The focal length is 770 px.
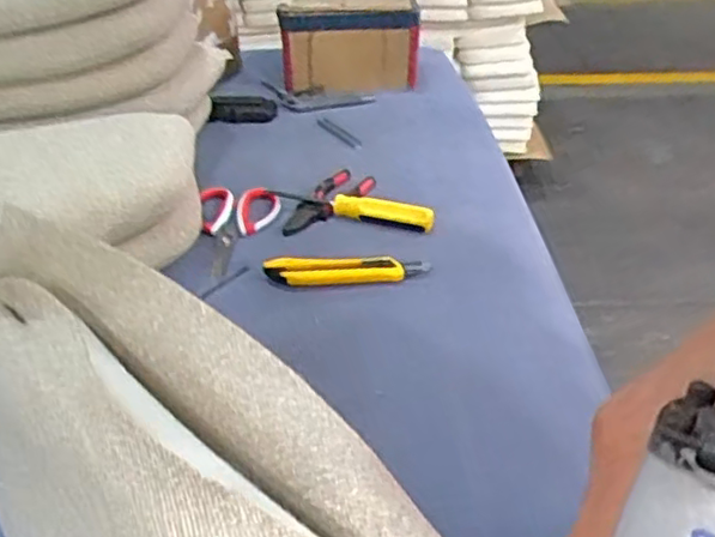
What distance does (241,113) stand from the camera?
1161mm

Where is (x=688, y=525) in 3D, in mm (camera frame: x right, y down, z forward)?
(82, 64, 193)

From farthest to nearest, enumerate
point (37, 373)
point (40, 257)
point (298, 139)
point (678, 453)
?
point (298, 139) → point (40, 257) → point (37, 373) → point (678, 453)

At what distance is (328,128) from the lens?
1.16 meters

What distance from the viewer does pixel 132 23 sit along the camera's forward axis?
2.893 ft

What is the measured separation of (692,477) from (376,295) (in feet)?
1.94

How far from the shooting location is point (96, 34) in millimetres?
864

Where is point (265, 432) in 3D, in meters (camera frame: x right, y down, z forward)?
(-0.039, 0.069, 0.326)

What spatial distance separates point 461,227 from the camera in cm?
89.9

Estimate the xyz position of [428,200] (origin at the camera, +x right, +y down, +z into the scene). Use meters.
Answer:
(0.086, -0.083, 0.946)

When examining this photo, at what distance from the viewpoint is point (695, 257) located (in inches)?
85.96

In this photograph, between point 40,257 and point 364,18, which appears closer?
point 40,257

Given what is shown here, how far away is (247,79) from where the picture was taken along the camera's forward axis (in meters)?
1.28

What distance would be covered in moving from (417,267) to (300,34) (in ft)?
1.81

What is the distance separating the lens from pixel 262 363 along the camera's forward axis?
0.34 m

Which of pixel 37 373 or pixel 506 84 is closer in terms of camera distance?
pixel 37 373

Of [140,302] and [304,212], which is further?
[304,212]

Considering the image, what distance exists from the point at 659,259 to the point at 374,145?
140.1cm

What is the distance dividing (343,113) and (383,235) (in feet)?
1.21

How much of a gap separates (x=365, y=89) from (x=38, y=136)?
61.7 cm

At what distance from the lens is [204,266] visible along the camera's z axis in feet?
2.61

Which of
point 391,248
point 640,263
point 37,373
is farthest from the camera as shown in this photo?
point 640,263

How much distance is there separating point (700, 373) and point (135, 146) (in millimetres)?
659
